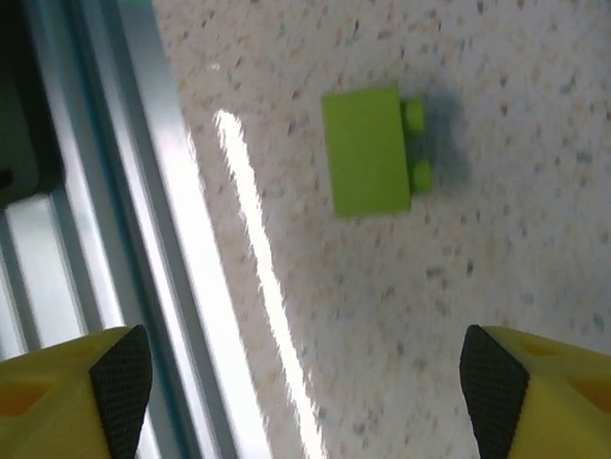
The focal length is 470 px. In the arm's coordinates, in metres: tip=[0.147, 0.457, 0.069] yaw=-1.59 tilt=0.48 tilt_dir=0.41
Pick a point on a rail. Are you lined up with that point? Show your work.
Rail: at (141, 160)
Going straight down, the gripper lands at: (343, 278)
Error right in the picture ≈ -0.073 m
Error up in the picture ≈ 0.040 m
Picture right, in the arm's axes = (cos(yaw), sin(yaw)) = (cos(-1.59), sin(-1.59)) = (-0.019, -1.000)
Picture up, in the arm's axes = (-sin(yaw), cos(yaw)) = (1.000, -0.019)
Move = error right * picture right + error up * picture up = -0.073 * (-0.019, -1.000) + 0.040 * (1.000, -0.019) = (0.041, 0.072) m
Target = tip + move = (0.147, 0.457) + (0.041, 0.072) = (0.188, 0.529) m
Distance to move = sqrt(0.041^2 + 0.072^2) = 0.083 m
Lined up (within 0.02 m)? 0.083 >= 0.02, so no
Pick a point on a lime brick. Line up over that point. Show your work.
Lime brick: at (369, 151)
Going straight down, the gripper lands at: (343, 278)
Error right in the picture ≈ 0.011 m
Error up in the picture ≈ 0.040 m
Picture right, in the arm's axes = (cos(yaw), sin(yaw)) = (cos(-1.59), sin(-1.59)) = (-0.019, -1.000)
Picture up, in the arm's axes = (-sin(yaw), cos(yaw)) = (1.000, -0.019)
Move = error right * picture right + error up * picture up = 0.011 * (-0.019, -1.000) + 0.040 * (1.000, -0.019) = (0.040, -0.012) m
Target = tip + move = (0.147, 0.457) + (0.040, -0.012) = (0.187, 0.445) m
Distance to move = sqrt(0.040^2 + (-0.012)^2) = 0.042 m
Already lined up (within 0.02 m)? 0.042 >= 0.02, so no
